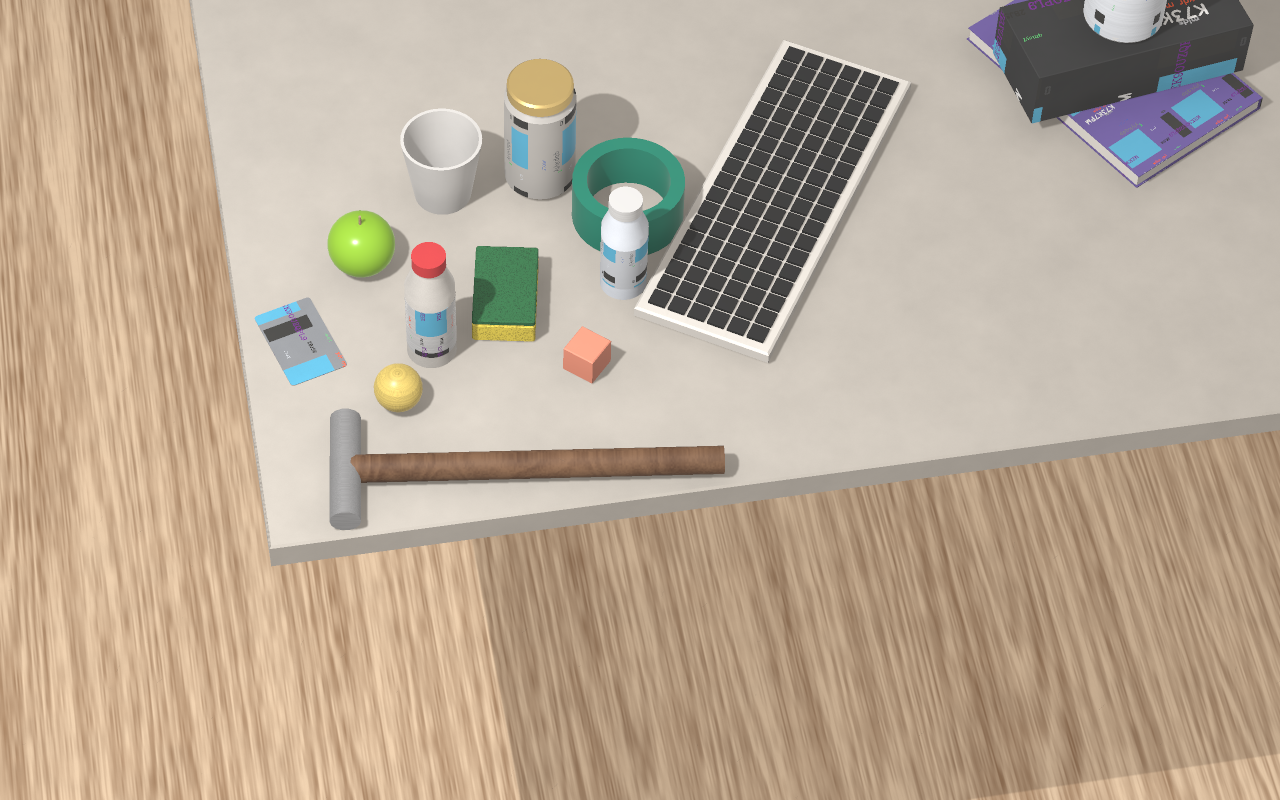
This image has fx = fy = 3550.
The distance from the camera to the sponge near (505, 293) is 3.2 metres.
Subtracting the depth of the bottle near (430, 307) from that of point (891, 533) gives 1.0 metres.
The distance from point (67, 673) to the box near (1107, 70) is 1.4 metres.
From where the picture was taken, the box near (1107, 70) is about 3.3 metres away.
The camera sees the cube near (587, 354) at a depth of 3.1 metres.
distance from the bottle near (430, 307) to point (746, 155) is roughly 0.4 metres
